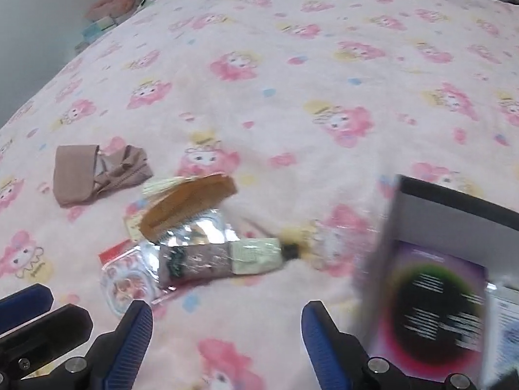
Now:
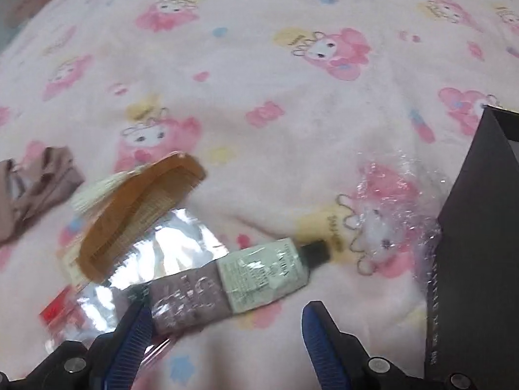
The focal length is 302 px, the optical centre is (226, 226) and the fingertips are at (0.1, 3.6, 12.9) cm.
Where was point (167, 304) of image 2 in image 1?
[194, 259]
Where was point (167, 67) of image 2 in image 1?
[226, 110]
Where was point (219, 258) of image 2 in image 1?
[232, 241]
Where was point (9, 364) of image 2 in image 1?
[61, 286]
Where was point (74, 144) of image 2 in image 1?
[149, 148]
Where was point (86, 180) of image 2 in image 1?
[155, 175]
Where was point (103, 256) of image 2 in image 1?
[157, 225]
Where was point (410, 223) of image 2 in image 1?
[355, 246]
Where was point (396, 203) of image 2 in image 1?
[349, 231]
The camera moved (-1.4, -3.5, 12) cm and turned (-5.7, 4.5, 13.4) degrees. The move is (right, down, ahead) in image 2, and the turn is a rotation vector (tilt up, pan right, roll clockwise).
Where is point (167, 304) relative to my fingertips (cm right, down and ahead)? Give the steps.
Match in image 1: (194, 259)
Lens distortion: small
Corrected for the turn = (194, 259) rotated by (5.7, -4.5, -13.4) degrees = (175, 239)
Disparity in y = 239 - 304 = -65 px
Pixels from centre = 239 - 226 = 13 px
Depth = (focal length · move down - pixels from centre · move ahead) / disparity = (302 · (-3.5) - 13 · 12) / (-65) = (-1057 - 156) / (-65) = -1213 / (-65) = 18.7 cm
Right of the camera ≈ -3.8 cm
Down from the camera ≈ 5.0 cm
From the fingertips = (right, down, depth) - fingertips = (-3.8, 5.0, 18.7) - (0.1, 3.6, 12.9) = (-3.9, 1.4, 5.8) cm
Between the fingers? no
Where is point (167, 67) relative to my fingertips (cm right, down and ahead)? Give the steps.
Match in image 1: (226, 110)
Lens distortion: too large to triangulate
Depth ≈ 28.3 cm
Right of the camera ≈ -6.3 cm
Down from the camera ≈ -16.9 cm
From the fingertips = (right, down, depth) - fingertips = (-6.3, -16.9, 28.3) - (0.1, 3.6, 12.9) = (-6.4, -20.5, 15.4) cm
Between the fingers? no
